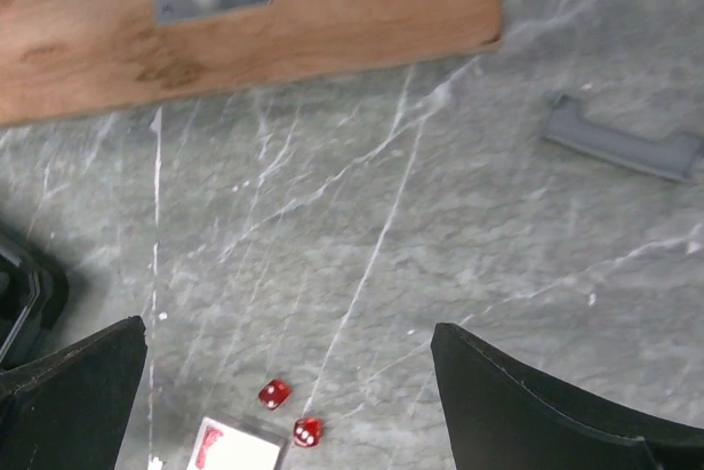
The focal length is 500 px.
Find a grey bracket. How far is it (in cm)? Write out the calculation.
Position in the image: (623, 144)
Endpoints: (548, 116), (696, 162)
Apparent size = sqrt((696 - 548)^2 + (162 - 116)^2) = 155 px
Real size: about 10.3 cm
Distance from the camera = focal length * real size / apparent size = 500 * 10.3 / 155 = 33.2 cm
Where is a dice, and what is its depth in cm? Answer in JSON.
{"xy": [273, 392], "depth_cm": 37.9}
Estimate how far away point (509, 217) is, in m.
0.36
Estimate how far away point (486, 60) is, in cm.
37.0
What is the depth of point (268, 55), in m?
0.39
